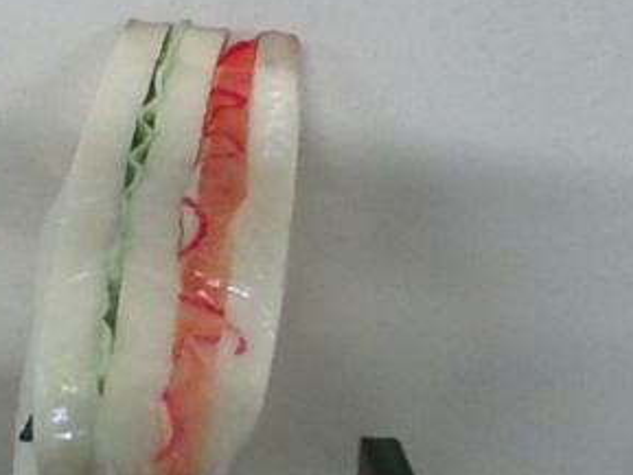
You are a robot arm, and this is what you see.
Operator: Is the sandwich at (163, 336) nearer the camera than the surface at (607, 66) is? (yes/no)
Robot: Yes.
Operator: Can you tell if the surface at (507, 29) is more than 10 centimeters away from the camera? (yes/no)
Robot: Yes.
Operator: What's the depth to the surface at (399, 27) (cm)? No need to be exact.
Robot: I'd say 23 centimeters.
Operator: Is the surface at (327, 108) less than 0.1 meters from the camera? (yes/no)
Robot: No.
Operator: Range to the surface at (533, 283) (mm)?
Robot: 252 millimeters or so.
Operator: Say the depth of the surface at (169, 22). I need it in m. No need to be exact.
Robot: It's about 0.22 meters away.
